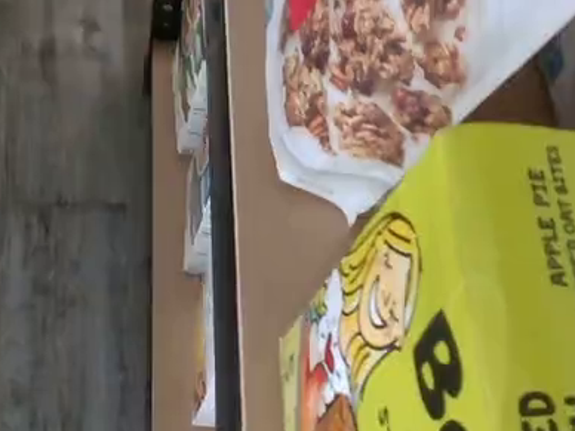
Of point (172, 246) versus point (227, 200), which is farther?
point (172, 246)

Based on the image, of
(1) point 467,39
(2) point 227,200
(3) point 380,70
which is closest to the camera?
(1) point 467,39

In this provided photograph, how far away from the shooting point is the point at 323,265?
0.346 meters

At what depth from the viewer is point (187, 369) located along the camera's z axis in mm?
983

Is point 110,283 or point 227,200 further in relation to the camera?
point 110,283

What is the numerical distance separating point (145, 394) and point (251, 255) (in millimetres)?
730

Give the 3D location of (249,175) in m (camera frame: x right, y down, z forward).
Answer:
(-0.015, -0.016, 0.359)

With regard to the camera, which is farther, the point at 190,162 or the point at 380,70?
the point at 190,162

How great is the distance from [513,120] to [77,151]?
0.844 m

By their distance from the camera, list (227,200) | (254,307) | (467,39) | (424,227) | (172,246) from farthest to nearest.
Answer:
(172,246) > (227,200) > (254,307) > (467,39) > (424,227)

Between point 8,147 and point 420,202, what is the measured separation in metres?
1.020

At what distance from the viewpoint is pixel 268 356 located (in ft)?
1.069

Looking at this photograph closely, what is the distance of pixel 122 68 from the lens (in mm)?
1233

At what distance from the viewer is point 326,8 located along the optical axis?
1.020 feet

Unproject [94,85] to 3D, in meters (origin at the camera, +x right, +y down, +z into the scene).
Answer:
(-0.256, -0.173, 1.214)

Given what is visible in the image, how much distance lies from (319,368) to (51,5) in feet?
3.600

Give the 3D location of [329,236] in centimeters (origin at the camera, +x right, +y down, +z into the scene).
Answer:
(1.7, 0.8, 35.3)

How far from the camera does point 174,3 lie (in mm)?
1104

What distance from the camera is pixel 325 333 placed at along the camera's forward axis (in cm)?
26.9

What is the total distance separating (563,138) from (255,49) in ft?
0.682

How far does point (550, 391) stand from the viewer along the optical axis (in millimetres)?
170

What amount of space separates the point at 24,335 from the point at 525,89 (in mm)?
776

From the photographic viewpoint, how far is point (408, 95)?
0.286m
